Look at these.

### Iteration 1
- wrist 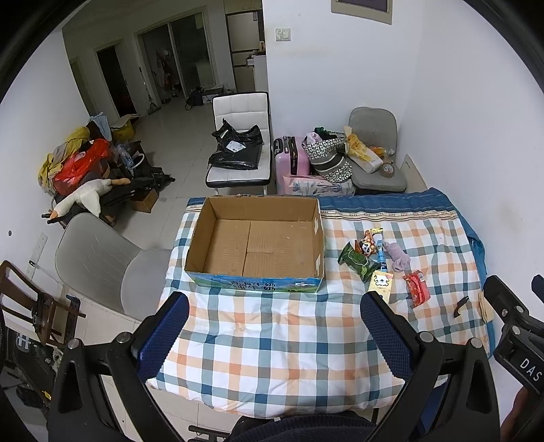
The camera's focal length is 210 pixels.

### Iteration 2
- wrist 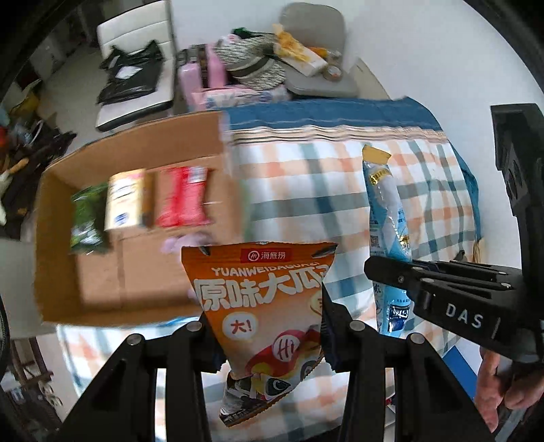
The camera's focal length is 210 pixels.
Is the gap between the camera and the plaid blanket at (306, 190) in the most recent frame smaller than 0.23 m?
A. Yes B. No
B
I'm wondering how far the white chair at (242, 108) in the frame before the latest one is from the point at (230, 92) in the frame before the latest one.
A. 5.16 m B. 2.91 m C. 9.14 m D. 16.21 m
B
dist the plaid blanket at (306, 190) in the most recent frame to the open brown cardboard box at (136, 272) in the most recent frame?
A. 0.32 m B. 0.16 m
A
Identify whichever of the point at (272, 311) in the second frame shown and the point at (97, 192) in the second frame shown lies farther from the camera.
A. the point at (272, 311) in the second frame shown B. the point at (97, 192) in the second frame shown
B
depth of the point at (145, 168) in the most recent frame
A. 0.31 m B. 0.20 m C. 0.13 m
A
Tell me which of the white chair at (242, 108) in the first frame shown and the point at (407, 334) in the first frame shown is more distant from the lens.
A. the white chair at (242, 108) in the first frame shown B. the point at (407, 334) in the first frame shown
A
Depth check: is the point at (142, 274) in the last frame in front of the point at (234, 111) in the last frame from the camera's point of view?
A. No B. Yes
B
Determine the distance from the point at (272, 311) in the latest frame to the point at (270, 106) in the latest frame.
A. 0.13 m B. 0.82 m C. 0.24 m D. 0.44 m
D
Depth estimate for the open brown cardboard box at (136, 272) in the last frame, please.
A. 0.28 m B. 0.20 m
A
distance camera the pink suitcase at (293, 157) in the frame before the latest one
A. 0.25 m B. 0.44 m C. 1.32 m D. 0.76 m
C
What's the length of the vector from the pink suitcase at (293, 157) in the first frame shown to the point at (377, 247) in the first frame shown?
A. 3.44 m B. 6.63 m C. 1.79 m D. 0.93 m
D
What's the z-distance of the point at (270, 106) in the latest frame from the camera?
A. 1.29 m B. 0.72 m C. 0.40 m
C
